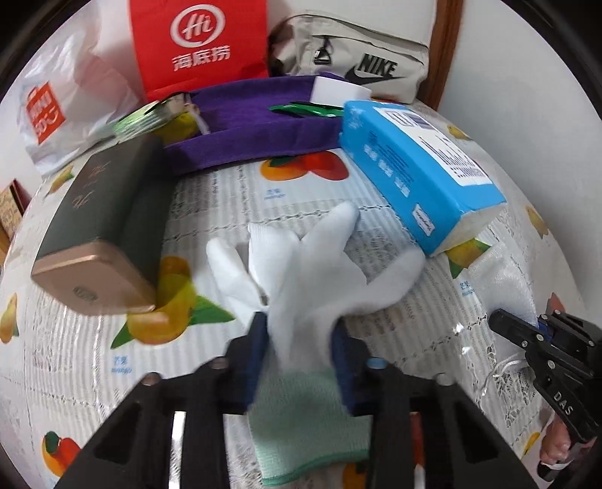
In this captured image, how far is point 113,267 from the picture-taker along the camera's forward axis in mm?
84

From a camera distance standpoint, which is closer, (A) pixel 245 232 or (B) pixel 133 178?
(B) pixel 133 178

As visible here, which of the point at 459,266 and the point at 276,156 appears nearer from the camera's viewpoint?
the point at 459,266

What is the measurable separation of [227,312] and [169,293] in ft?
0.140

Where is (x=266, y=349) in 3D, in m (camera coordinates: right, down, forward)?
(-0.015, 0.042, 0.103)

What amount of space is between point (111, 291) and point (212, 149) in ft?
0.468

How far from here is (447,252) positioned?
0.536 ft

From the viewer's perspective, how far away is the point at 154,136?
5.28 inches

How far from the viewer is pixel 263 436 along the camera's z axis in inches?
3.57

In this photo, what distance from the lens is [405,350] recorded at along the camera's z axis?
121 millimetres

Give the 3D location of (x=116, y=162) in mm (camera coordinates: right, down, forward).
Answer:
(-124, -67, 111)

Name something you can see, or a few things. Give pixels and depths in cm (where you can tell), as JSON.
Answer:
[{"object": "green cuff", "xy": [308, 420], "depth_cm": 9.5}, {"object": "blue tissue pack", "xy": [417, 165], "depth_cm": 13.4}, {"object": "white plastic bag", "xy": [67, 101]}, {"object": "purple towel", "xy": [263, 124], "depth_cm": 18.0}, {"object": "net sleeve", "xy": [508, 278]}, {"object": "beige Nike pouch", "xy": [357, 56]}]

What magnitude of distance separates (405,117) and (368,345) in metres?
0.199

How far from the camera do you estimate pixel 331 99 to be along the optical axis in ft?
0.815

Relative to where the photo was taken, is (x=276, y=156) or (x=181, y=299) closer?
(x=181, y=299)

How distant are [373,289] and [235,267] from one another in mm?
83

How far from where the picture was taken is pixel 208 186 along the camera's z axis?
0.187 metres

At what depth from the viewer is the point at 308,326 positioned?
0.114 m
